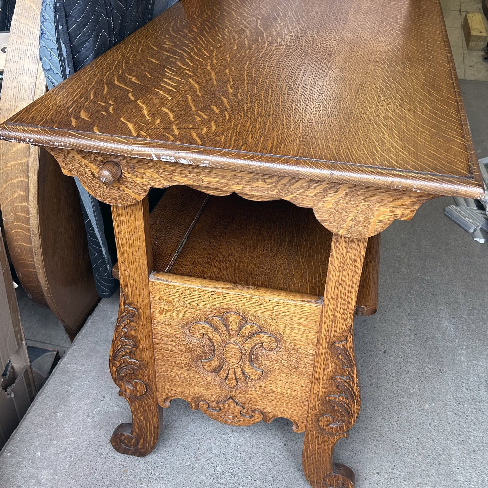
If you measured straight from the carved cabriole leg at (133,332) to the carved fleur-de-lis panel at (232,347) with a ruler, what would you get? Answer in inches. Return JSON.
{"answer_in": 7.6}
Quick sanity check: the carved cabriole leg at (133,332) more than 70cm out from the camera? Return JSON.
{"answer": true}
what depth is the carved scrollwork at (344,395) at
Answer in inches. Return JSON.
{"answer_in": 57.1}
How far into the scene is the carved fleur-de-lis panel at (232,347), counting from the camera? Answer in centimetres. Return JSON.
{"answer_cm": 147.9}
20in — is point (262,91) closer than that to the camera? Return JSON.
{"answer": false}
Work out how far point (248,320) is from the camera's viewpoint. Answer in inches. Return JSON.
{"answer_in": 56.7}
